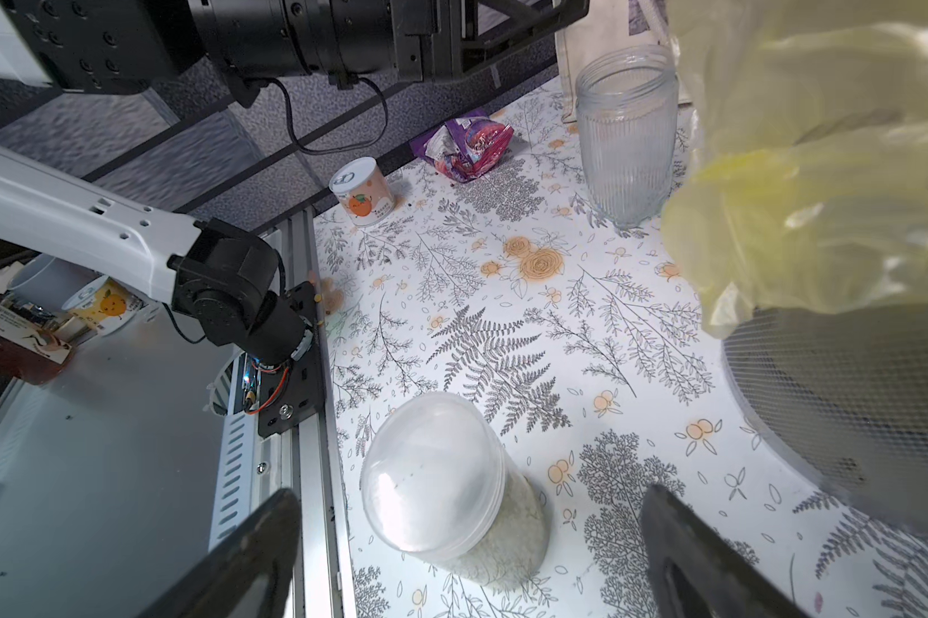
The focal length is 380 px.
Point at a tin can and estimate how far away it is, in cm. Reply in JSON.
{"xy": [357, 185], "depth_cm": 51.7}
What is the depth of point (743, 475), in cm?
23.0
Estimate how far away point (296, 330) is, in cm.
41.7
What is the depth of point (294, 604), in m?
0.276
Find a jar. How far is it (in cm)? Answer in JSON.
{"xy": [629, 89], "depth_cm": 31.5}
